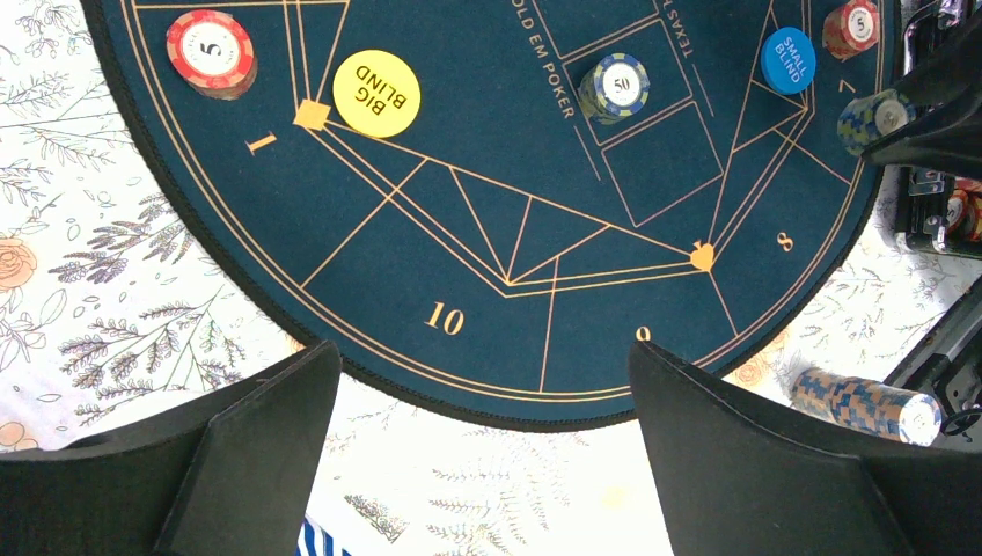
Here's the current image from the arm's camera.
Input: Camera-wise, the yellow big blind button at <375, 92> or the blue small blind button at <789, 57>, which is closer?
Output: The yellow big blind button
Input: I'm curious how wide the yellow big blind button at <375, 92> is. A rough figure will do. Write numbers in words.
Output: Five centimetres
